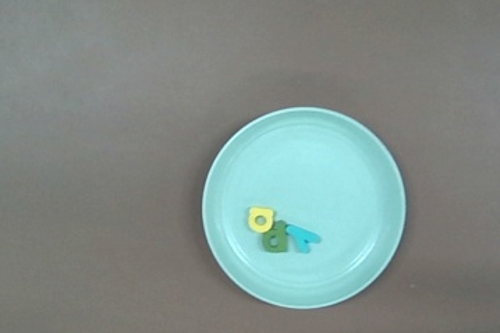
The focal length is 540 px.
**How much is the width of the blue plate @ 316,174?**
roughly 19.8 cm

